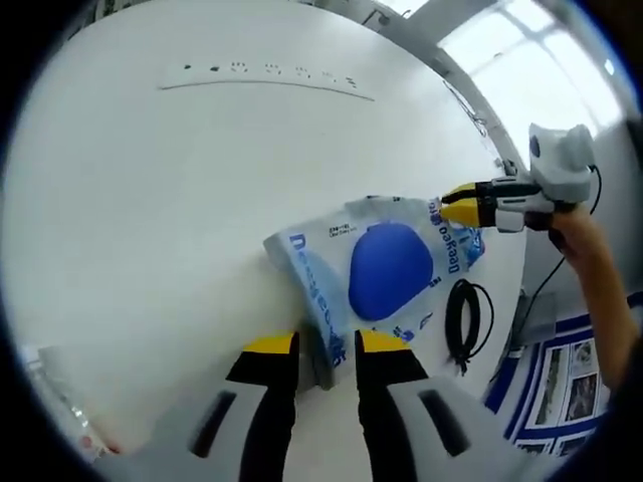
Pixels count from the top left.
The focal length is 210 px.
### How far from the camera would you say the point at 397,118 is? Report lengths in centimeters. Digits only.
28.8

### Does the point at 486,287 lie beyond 60 centimeters of the camera? Reply YES or NO.
NO

### Check whether the distance from the camera to the point at 279,278 exceeds 30 centimeters. Reply YES or NO.
NO

### I want to know how far the point at 288,337 is from the camera. Report lengths in centimeters. Digits only.
10.5

### For the point at 179,288 and the point at 456,243, which is farther from the camera?
point at 456,243

### What is the distance between the camera and the point at 486,307? Report lengths in centimeters. Digits only.
29.0

